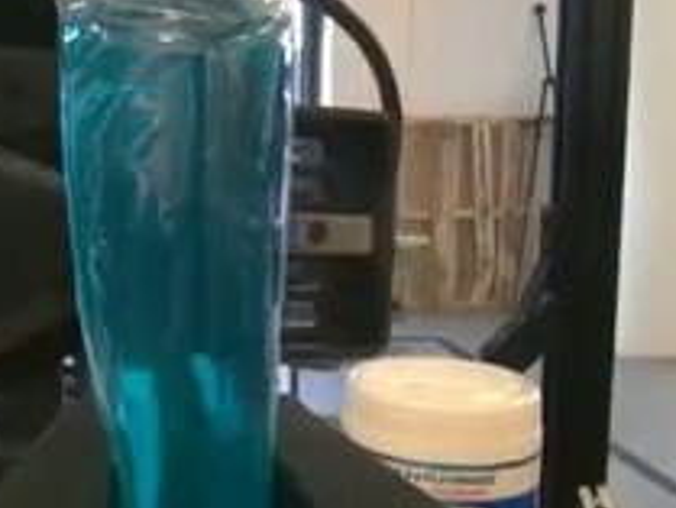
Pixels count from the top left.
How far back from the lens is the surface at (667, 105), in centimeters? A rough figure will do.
470
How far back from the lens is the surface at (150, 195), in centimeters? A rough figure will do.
9
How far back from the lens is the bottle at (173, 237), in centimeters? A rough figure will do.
9
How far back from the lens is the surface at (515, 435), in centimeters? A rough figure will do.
59
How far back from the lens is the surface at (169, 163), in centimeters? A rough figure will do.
9
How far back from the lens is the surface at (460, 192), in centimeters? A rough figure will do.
524
